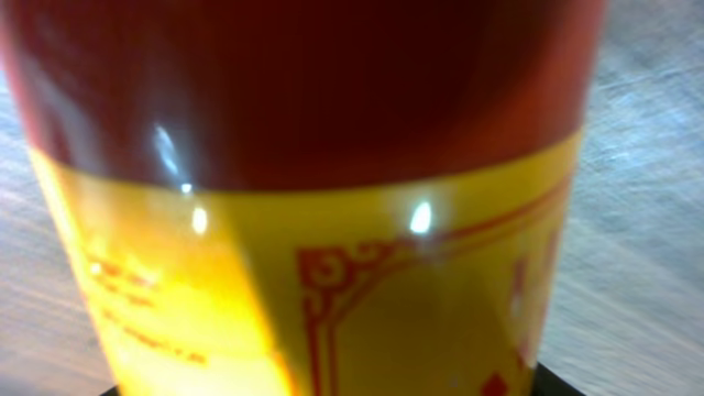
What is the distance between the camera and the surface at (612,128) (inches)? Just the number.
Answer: 2.5
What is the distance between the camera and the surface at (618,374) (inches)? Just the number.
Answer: 4.3
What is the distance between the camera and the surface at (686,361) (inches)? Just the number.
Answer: 4.1
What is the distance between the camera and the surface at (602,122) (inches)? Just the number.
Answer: 2.5
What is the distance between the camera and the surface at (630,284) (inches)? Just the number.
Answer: 3.4
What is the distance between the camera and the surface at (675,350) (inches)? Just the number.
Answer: 4.0
